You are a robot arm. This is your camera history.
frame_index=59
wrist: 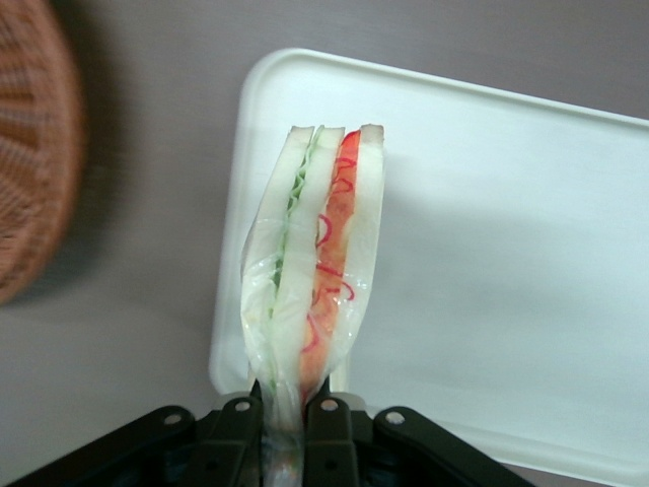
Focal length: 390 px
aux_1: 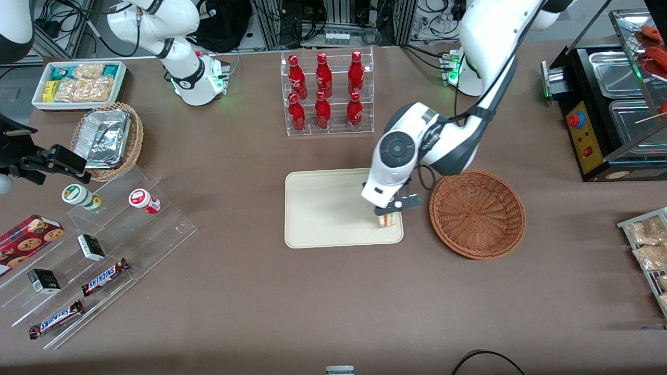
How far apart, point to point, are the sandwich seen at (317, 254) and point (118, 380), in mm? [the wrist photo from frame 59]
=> Approximately 286mm.
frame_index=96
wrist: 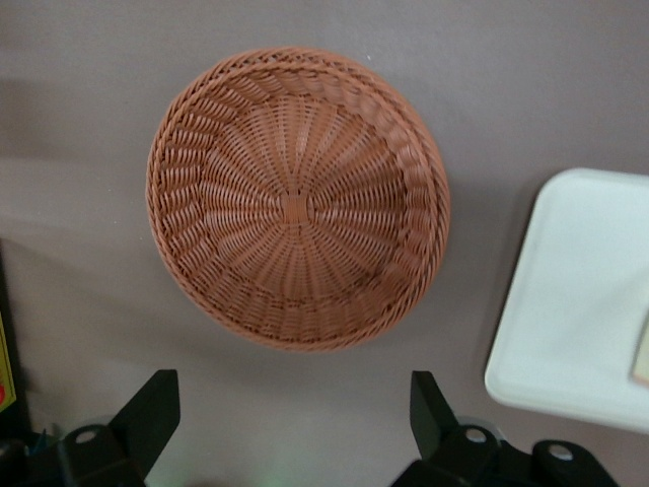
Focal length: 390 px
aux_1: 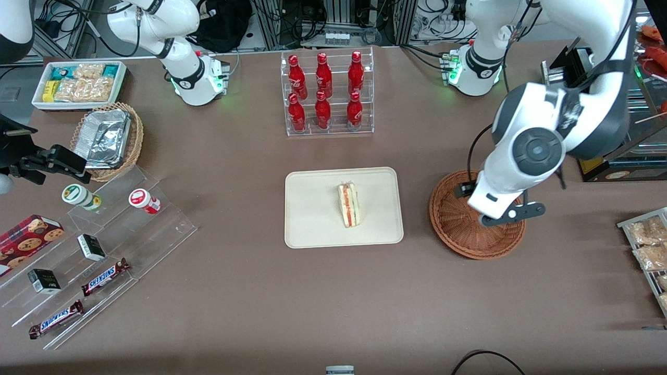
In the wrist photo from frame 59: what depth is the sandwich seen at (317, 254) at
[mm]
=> Approximately 135mm.
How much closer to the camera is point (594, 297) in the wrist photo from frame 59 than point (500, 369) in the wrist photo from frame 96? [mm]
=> 164mm.
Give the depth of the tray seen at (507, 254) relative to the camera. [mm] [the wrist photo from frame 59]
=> Approximately 275mm.
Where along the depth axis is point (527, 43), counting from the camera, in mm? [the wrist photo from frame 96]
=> Approximately 337mm.
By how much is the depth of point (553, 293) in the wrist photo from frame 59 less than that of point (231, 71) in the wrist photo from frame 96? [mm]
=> 53mm.
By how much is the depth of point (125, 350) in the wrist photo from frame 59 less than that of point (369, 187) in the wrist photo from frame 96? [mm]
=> 63mm.
